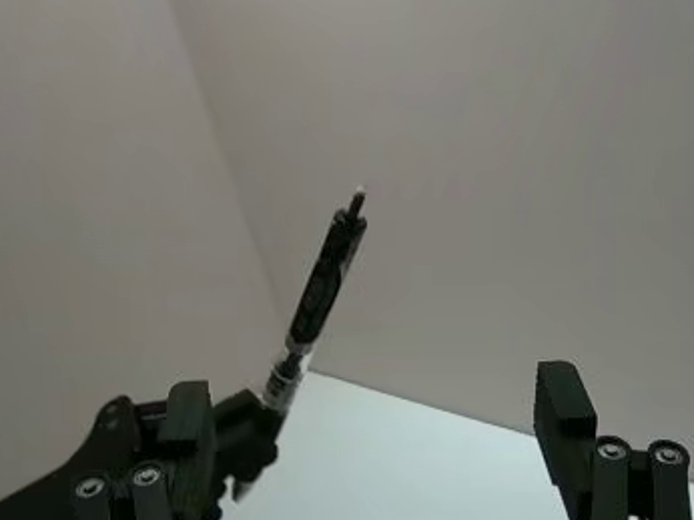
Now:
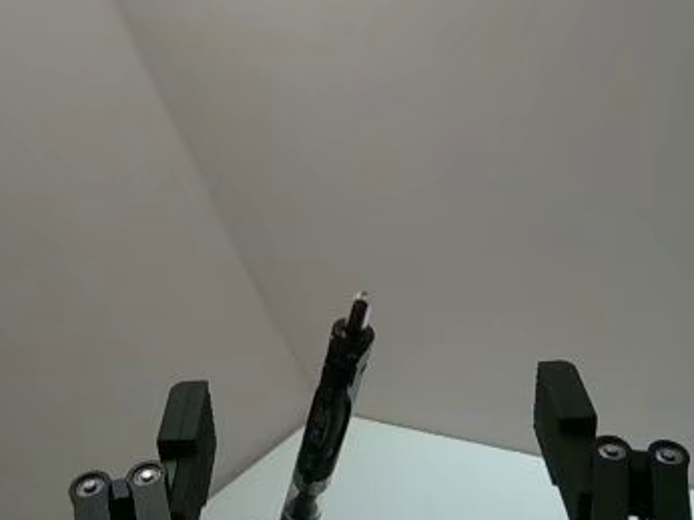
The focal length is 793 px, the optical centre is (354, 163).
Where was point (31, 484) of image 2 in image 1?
[20, 395]
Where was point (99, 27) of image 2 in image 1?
out of view
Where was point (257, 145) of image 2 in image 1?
[274, 106]
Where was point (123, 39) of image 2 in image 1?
out of view
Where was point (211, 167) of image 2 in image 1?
[226, 123]
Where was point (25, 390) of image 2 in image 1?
[26, 307]
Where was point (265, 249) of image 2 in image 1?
[267, 208]
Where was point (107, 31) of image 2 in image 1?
out of view
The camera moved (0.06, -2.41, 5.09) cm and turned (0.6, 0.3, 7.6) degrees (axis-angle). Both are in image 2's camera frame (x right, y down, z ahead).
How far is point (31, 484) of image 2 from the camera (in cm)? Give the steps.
In image 1: (20, 395)
Lens distortion: small
Corrected for the turn = (20, 395) rotated by (-0.6, -0.3, -7.6) degrees = (48, 447)
Parallax in y = 447 − 484 = -37 px
Pixels from centre = 447 − 163 = 284 px
Depth = (focal length × move down − pixels from centre × move ahead) / parallax = (793 × (-2.41) − 284 × 5.09) / (-37) = (-1911.13 − 1445.56) / (-37) = -3356.69 / (-37) = 90.7 cm
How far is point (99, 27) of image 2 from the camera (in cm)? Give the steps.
In image 1: out of view, so can't triangulate
Depth ≈ 100.8 cm
